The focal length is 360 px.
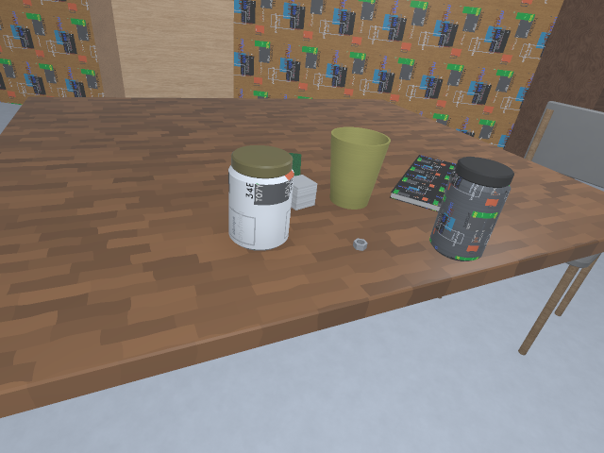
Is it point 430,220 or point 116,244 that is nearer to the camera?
point 116,244

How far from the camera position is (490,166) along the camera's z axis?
44.1 centimetres

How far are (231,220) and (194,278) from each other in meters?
0.086

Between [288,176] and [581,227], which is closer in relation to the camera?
[288,176]

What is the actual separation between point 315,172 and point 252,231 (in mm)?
295

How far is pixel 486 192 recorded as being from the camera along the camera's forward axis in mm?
422

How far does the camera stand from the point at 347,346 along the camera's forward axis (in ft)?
4.473

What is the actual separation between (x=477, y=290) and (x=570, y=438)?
0.698 metres

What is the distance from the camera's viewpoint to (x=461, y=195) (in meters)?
0.438

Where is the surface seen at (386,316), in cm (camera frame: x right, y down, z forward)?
(35.5, 37.9, 152.2)

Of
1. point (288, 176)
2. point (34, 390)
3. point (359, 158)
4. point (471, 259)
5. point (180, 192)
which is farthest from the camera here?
point (180, 192)

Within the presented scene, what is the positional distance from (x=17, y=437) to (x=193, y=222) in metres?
0.981

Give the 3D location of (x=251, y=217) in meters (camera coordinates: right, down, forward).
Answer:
(-0.059, -0.011, 0.424)

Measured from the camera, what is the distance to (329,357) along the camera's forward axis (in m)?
1.314

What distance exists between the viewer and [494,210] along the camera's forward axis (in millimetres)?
436

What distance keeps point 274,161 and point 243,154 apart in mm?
40

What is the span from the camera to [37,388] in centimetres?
28.0

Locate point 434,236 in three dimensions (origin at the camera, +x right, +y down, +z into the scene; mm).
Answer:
(180, 13, 490)

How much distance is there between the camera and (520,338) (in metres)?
1.491

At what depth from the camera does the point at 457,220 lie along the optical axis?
1.483 ft

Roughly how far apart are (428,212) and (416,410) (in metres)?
0.859

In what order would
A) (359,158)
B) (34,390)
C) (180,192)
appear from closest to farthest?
(34,390), (359,158), (180,192)

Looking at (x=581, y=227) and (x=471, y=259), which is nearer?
(x=471, y=259)
